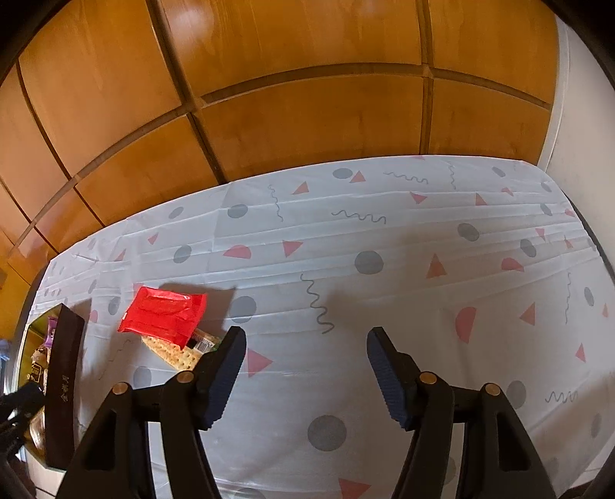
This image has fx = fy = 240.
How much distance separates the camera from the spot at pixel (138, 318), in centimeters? 20.0 centimeters
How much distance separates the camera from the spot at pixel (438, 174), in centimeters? 31.2 centimeters
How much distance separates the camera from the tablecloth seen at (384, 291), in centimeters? 21.8 centimeters
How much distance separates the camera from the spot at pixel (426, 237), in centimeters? 24.8 centimeters
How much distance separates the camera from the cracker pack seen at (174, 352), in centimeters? 19.2 centimeters
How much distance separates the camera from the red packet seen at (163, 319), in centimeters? 19.7 centimeters
